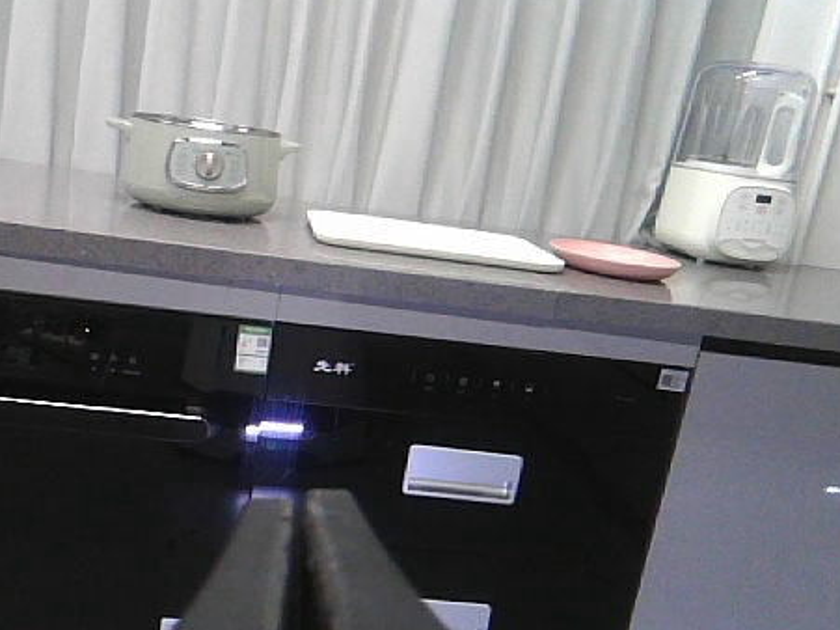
(1) What's the 3D distance the white blender located at (729, 205) to the pot located at (194, 166) (m)? Answer in JSON.
Solution: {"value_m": 0.98}
(2) Depth estimate for the round pink plate located at (608, 260), please. In m, please. Answer in JSON.
Solution: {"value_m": 1.36}
(3) What is the length of the white blender located at (729, 205) at its widest or tallest, whichever is longer (m)? Answer in JSON.
Solution: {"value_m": 0.36}
(4) The pot located at (194, 166) vs the white blender located at (729, 205), which is nearer the lens? Answer in JSON.
Solution: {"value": "pot"}
